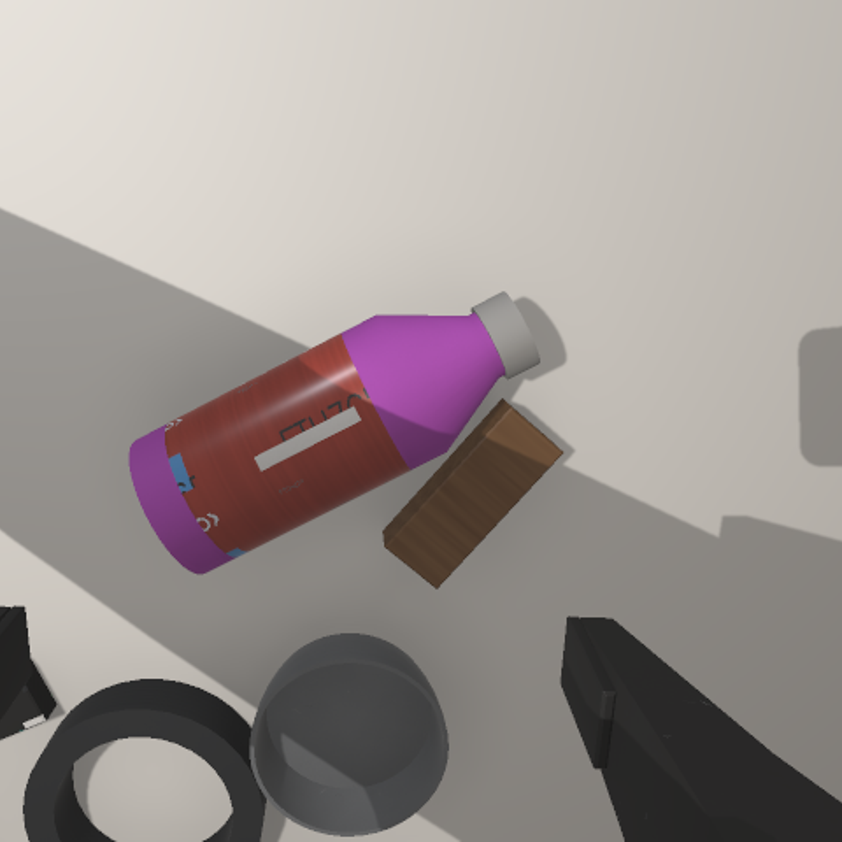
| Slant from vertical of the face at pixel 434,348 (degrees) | 49° |
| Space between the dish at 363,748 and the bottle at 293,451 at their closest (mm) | 55 millimeters |
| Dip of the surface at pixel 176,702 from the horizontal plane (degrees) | 90° |
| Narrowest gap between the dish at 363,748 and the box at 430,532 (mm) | 34 millimeters |
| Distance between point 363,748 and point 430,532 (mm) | 111 millimeters |
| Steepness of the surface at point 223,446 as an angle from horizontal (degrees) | 32° |
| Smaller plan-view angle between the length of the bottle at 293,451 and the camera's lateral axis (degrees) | 26° |
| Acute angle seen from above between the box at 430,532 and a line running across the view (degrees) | 49° |
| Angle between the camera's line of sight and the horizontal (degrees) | 77° |
